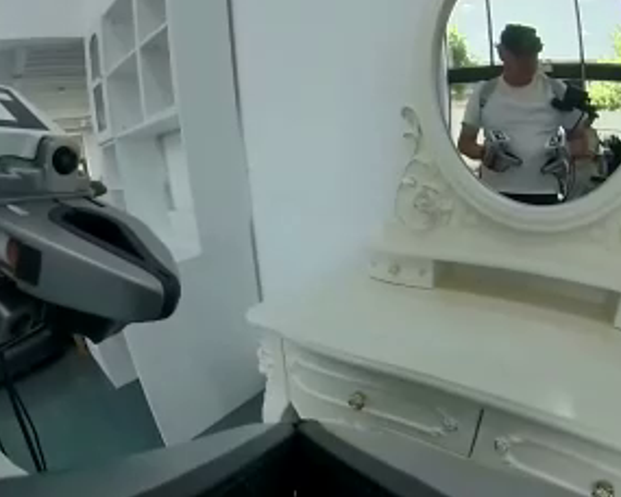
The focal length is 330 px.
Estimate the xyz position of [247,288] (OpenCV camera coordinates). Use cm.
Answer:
(-28.0, 17.8, 143.1)

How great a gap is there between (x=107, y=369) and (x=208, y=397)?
0.675 m

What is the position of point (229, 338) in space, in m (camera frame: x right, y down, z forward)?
(-0.353, 0.396, 1.380)

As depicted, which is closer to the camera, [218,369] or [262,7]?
[262,7]

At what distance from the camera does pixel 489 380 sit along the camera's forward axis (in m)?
0.452

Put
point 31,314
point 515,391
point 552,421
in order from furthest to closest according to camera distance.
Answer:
point 515,391 → point 552,421 → point 31,314

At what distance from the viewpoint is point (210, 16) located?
1.106 metres

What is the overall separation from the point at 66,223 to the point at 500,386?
1.811ft

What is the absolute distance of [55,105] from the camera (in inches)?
122.00

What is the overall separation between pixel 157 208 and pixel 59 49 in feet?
8.023

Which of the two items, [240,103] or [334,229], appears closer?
[334,229]

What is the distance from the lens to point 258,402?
1.483 meters

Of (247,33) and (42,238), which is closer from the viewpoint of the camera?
(42,238)

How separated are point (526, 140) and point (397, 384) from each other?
1.993 feet

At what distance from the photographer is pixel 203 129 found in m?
1.169

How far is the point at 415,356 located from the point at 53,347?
237.9cm

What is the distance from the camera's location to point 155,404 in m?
1.120

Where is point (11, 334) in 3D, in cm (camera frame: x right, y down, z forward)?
(-18.6, 5.2, 15.7)

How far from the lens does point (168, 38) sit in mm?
1013

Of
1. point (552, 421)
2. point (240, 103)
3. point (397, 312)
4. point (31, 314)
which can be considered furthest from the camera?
point (240, 103)

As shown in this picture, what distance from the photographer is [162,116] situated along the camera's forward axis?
1.135 meters

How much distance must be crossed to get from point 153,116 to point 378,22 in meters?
0.889

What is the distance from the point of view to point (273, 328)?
0.682m
